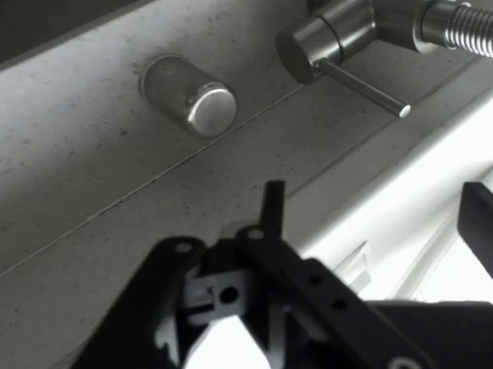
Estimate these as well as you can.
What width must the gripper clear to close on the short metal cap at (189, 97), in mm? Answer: About 40 mm.
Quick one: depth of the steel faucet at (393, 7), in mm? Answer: About 314 mm.
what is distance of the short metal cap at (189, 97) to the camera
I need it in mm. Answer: About 282 mm.
